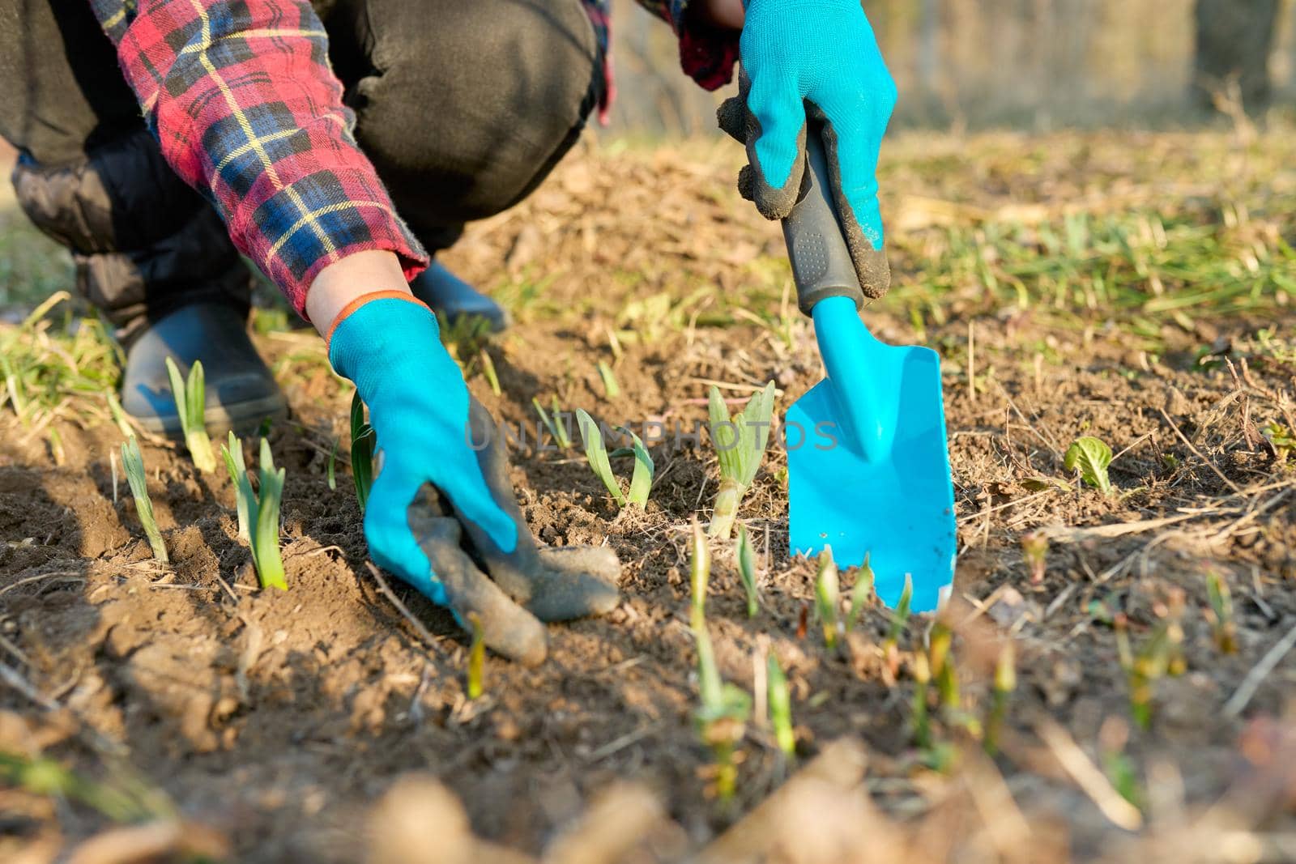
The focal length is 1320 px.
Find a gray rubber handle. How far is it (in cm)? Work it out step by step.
Position in the image: (818, 237)
Opposite edges: (810, 125), (826, 297)
Size in the image = sqrt((826 - 810)^2 + (297 - 125)^2) = 173 px
Real size: about 9.8 cm
Depth = focal length * real size / size in the image = 1320 * 9.8 / 173 = 74.8 cm
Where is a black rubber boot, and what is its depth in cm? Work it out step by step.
Position in the image: (219, 369)
Opposite edges: (126, 358), (278, 386)
Size in the image = sqrt((278 - 126)^2 + (386 - 358)^2) = 155 px
Real size: about 11.6 cm
Depth = focal length * real size / size in the image = 1320 * 11.6 / 155 = 98.8 cm
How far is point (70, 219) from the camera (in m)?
0.99
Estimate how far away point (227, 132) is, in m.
0.74
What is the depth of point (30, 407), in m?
0.99
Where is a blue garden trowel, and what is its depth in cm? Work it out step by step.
Position in the image: (865, 423)
Opposite edges: (807, 136), (915, 610)
Size in the image = sqrt((915 - 807)^2 + (610 - 136)^2) = 486 px
Real size: about 27.4 cm
Depth = focal length * real size / size in the image = 1320 * 27.4 / 486 = 74.4 cm
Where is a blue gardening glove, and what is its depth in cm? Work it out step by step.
Position in the image: (454, 486)
Opposite edges: (353, 304), (544, 654)
Size in the image = sqrt((544 - 353)^2 + (654 - 304)^2) = 399 px
Real size: about 20.5 cm
Depth = focal length * real size / size in the image = 1320 * 20.5 / 399 = 67.8 cm
